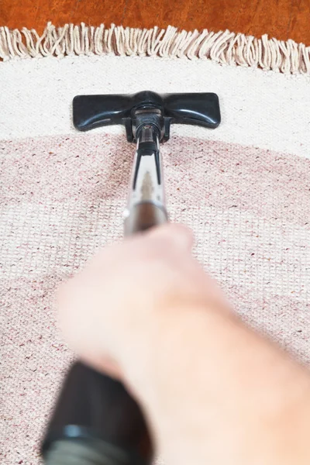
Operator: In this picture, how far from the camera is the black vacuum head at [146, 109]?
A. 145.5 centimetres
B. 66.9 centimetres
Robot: A. 145.5 centimetres
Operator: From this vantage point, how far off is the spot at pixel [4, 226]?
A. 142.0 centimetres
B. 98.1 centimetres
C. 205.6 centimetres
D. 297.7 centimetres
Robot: A. 142.0 centimetres
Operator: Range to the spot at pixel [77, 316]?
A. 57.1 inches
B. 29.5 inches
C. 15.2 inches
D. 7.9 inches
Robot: B. 29.5 inches
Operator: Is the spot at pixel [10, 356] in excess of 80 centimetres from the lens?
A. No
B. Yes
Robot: B. Yes
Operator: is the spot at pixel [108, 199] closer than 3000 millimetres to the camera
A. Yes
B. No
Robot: A. Yes
